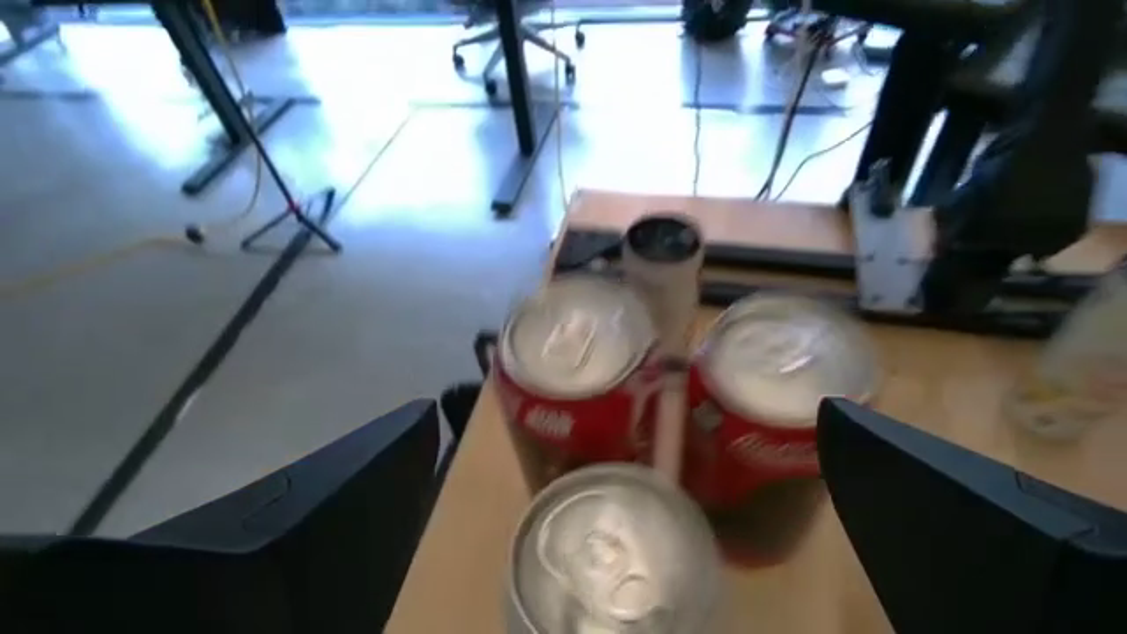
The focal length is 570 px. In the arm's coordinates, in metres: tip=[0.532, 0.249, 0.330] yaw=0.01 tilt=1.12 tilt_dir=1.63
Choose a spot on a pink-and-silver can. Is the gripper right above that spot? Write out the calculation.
Pink-and-silver can: at (613, 555)
Spot straight below the gripper: (631, 558)
Gap right in the picture ≈ -0.005 m
Gap up in the picture ≈ 0.001 m
Picture right, in the arm's axes = (cos(yaw), sin(yaw)) = (cos(0.01), sin(0.01)) = (1.000, 0.010)
Picture up, in the arm's axes = (-sin(yaw), cos(yaw)) = (-0.010, 1.000)
Move = gap right × picture right + gap up × picture up = -0.005 × (1.000, 0.010) + 0.001 × (-0.010, 1.000) = (-0.005, 0.001) m
Target = tip + move = (0.532, 0.249) + (-0.005, 0.001) = (0.527, 0.250) m
Length of the move = √((-0.005)² + 0.001²) = 0.005 m
Lined up (within 0.02 m)? 0.005 < 0.02, so yes
